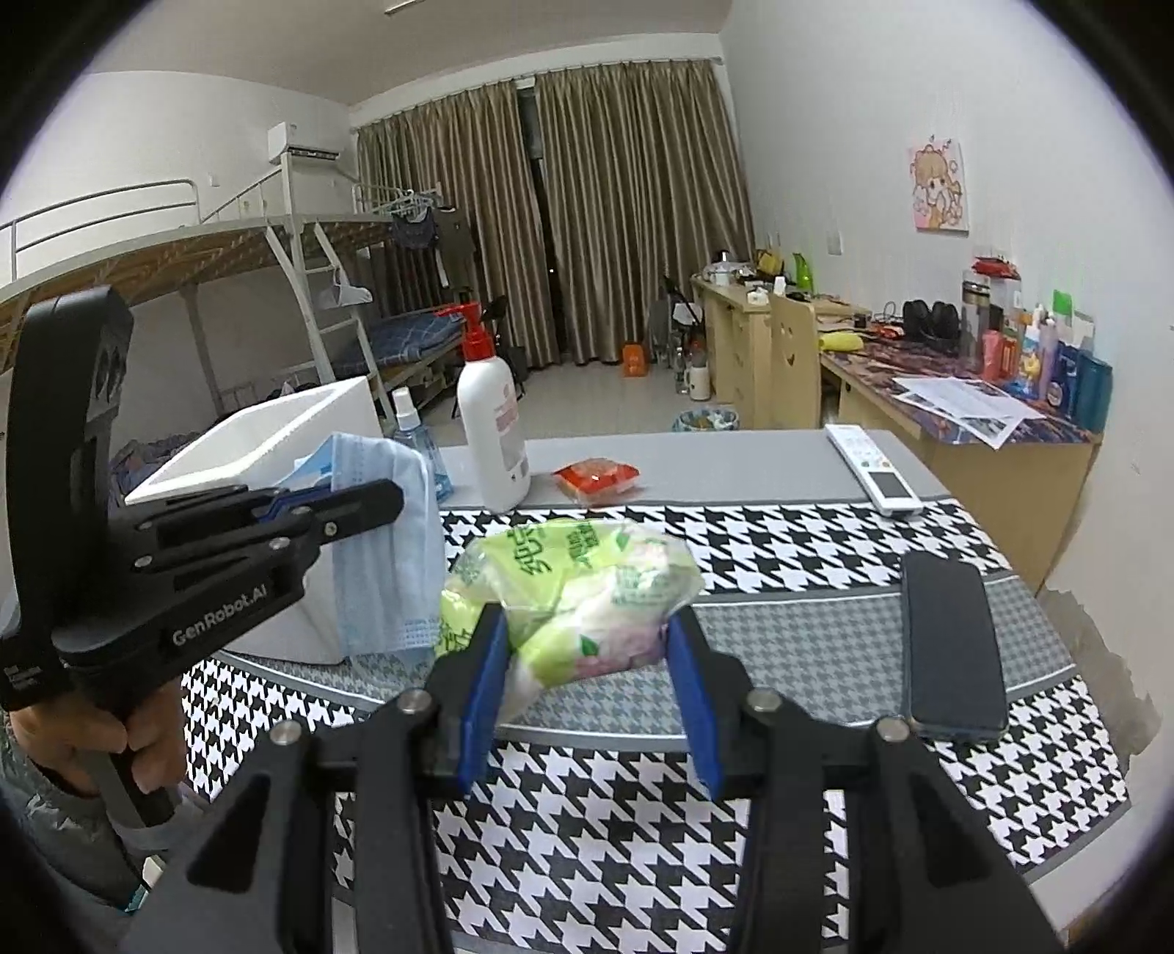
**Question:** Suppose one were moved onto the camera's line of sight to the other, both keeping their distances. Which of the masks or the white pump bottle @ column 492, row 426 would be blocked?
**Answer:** the white pump bottle

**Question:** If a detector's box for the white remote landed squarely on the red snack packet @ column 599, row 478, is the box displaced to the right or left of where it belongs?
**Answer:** left

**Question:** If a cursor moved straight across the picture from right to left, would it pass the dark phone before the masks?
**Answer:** yes

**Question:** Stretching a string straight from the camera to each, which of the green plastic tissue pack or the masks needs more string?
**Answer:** the masks

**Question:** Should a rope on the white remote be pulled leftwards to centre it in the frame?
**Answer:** yes

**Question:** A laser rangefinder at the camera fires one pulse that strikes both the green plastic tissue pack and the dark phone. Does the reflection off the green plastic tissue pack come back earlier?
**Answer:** yes

